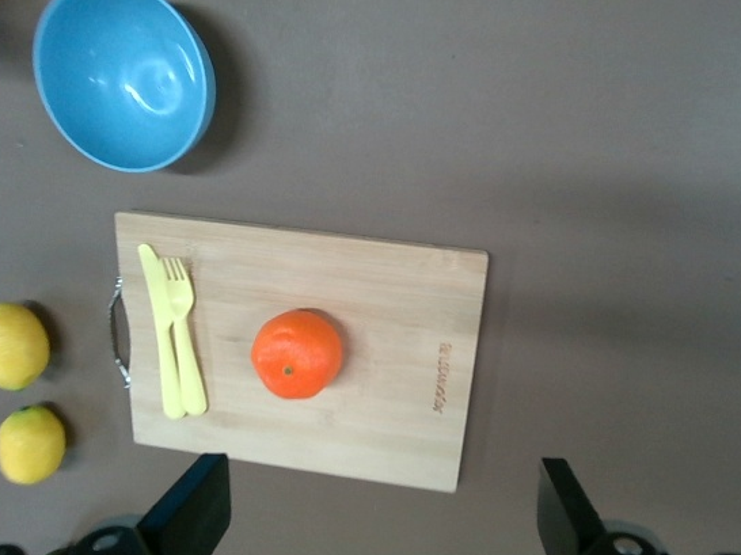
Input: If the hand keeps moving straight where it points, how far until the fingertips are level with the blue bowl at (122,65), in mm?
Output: 275 mm.
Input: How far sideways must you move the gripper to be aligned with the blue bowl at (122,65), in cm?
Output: Maybe 22.7 cm to the left.
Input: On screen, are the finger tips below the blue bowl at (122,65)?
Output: Yes.
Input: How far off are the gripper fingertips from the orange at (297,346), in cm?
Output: approx 27.4 cm
